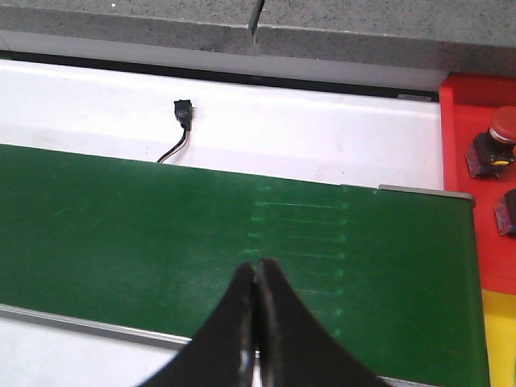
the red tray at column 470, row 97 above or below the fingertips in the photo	above
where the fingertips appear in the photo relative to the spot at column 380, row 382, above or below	above
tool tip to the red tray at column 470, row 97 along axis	371 millimeters
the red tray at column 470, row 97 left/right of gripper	right
